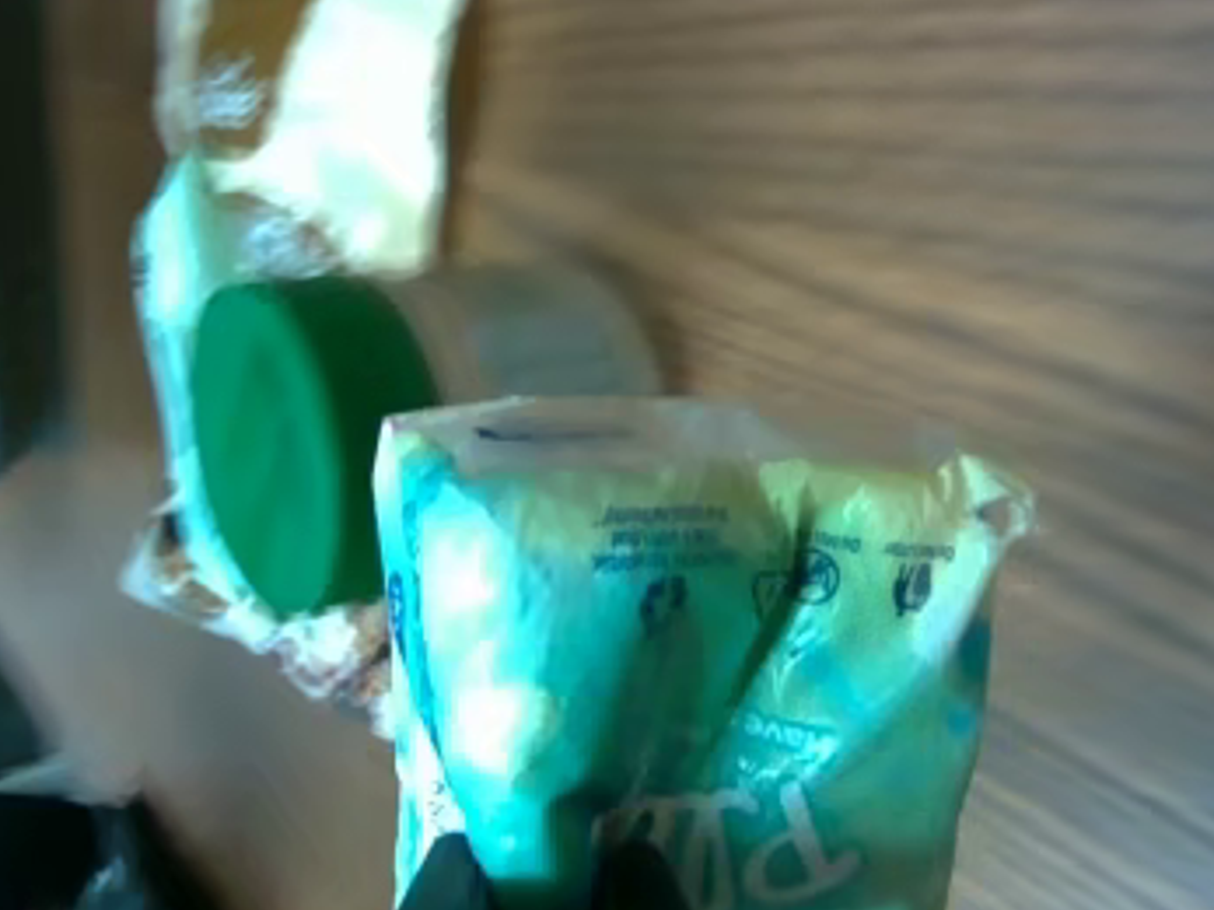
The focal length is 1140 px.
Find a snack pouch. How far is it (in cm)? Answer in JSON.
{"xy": [687, 572], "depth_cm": 8.2}
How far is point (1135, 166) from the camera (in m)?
0.17
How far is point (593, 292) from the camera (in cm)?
24.5
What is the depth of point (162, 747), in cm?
55.0
